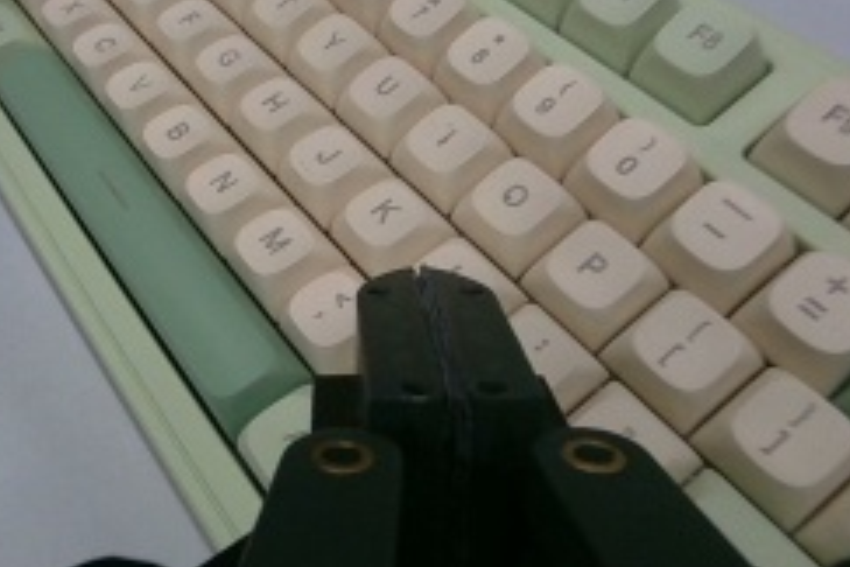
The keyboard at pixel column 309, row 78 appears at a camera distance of 16.4 centimetres.
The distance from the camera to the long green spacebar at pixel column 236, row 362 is 13.2 centimetres.
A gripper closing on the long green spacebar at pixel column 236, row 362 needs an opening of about 1.7 centimetres.
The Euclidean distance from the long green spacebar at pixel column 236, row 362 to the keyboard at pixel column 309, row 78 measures 6.7 centimetres.
